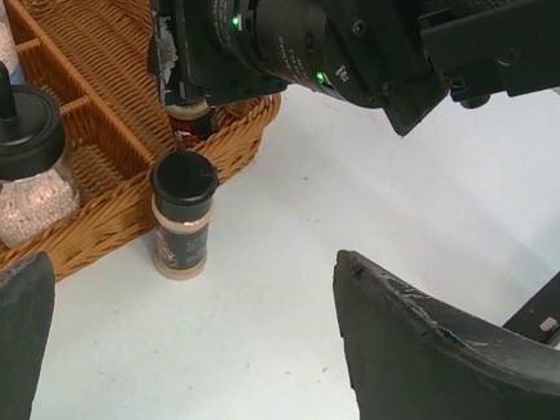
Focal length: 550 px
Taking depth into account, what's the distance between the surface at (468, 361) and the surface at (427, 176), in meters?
around 0.433 m

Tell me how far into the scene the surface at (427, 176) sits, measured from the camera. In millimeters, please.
around 501 mm

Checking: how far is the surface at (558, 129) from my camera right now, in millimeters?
around 563 mm

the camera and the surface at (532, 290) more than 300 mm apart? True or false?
true

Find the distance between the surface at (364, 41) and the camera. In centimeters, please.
around 19.7 cm

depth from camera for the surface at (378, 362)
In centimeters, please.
around 11.8 cm

